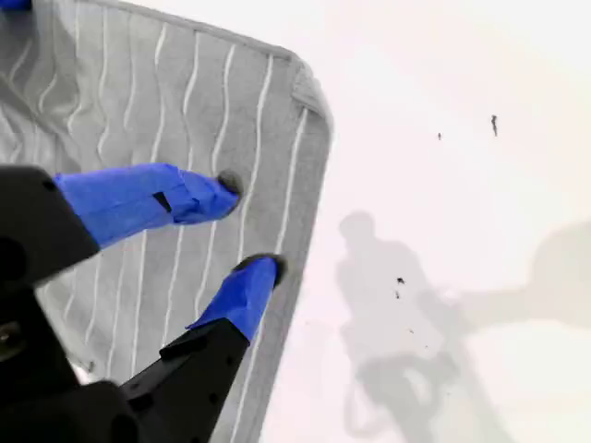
In camera coordinates, the spot at 487,79 has a depth of 17.9 centimeters.
In camera coordinates, the spot at 292,254 has a depth of 23.5 centimeters.
In camera coordinates, the spot at 134,153 has a depth of 27.7 centimeters.
In camera coordinates, the spot at 66,339 has a depth of 34.7 centimeters.
In camera coordinates, the spot at 255,405 has a depth of 27.0 centimeters.
In camera coordinates, the spot at 416,203 has a depth of 20.1 centimeters.
